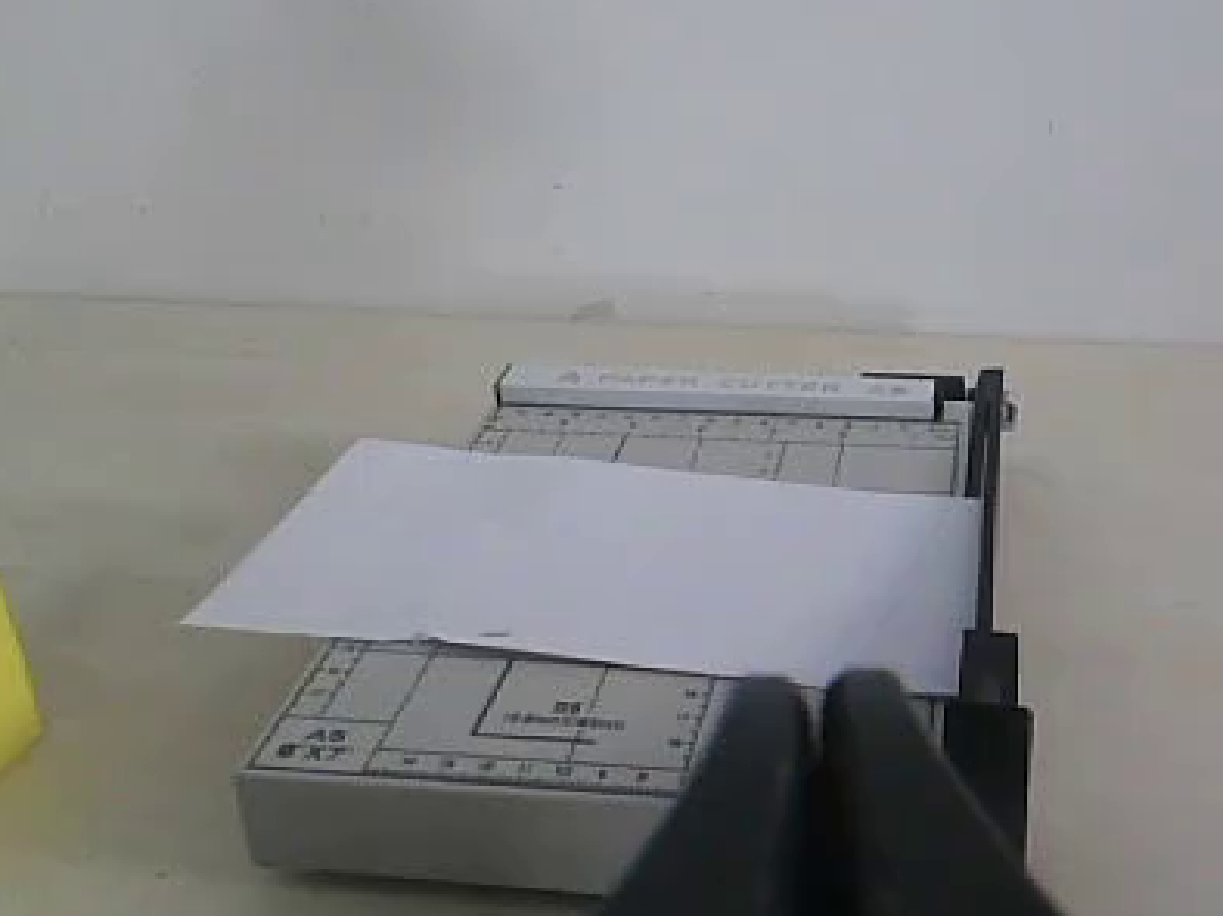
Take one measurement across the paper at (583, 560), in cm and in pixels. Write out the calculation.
Actual span ~ 22.7 cm
Endpoints: (270, 531), (972, 597)
Apparent span = sqrt((972 - 270)**2 + (597 - 531)**2) = 705 px
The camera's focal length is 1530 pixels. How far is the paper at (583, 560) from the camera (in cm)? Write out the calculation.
Distance = focal length * actual span / apparent span = 1530 * 22.7 / 705 = 49.3 cm
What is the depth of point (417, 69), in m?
0.695
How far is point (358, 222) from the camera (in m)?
0.736
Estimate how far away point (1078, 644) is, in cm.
49.2
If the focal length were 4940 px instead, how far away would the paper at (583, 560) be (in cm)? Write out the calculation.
Distance = focal length * actual span / apparent span = 4940 * 22.7 / 705 = 159.1 cm
